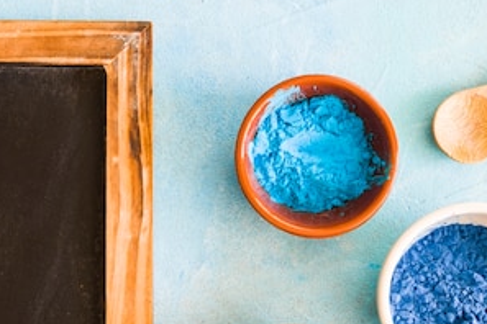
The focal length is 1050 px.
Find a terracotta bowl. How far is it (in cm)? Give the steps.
Location: (333, 215)
Edge pixels: (304, 236), (333, 76)
Apparent size = √((333 − 304)² + (236 − 76)²) = 163 px
Physical size ≈ 7.3 cm
Depth = focal length × physical size ÷ apparent size = 1050 × 7.3 ÷ 163 = 47.0 cm
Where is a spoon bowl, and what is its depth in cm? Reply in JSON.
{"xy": [469, 125], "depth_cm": 49.1}
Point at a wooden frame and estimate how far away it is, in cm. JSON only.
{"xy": [120, 295], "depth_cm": 48.4}
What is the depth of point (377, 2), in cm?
49.5
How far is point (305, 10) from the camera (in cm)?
49.5
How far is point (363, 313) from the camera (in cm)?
49.5
